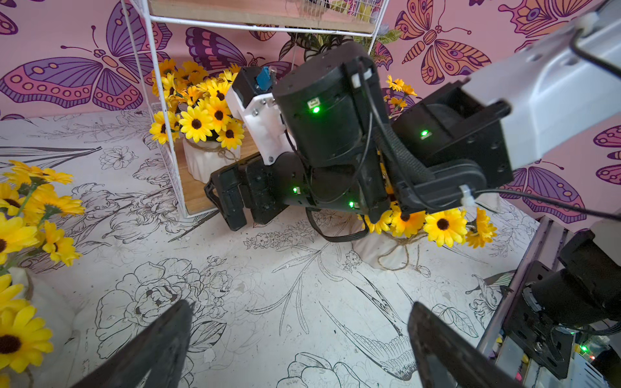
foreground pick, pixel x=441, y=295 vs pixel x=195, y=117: pixel x=195, y=117
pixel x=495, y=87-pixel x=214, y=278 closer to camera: pixel x=495, y=87
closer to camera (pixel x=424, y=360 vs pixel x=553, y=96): pixel x=424, y=360
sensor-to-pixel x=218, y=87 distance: 11 inches
